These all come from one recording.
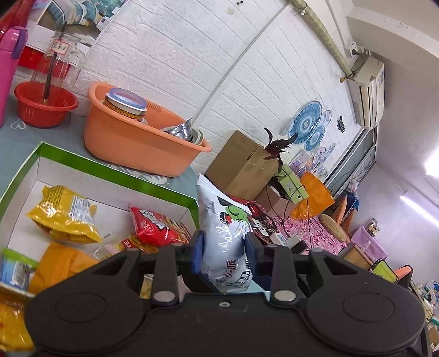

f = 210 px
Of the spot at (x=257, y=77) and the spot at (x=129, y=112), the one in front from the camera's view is the spot at (x=129, y=112).
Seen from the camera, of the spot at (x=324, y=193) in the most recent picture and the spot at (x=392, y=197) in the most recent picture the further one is the spot at (x=392, y=197) in the most recent picture.
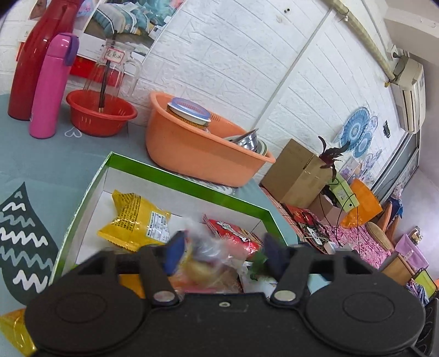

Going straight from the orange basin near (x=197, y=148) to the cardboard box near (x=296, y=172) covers 531 millimetres.
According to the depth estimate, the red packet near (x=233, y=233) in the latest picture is 288 millimetres from the camera.
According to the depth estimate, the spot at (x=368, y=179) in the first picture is 3055 millimetres from the camera.
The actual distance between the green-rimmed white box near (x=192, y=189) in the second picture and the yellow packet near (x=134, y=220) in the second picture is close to 119 millimetres.
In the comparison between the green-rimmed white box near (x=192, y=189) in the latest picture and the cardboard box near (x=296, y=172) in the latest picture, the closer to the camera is the green-rimmed white box.
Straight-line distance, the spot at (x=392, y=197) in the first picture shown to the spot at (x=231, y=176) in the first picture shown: 3453 millimetres.
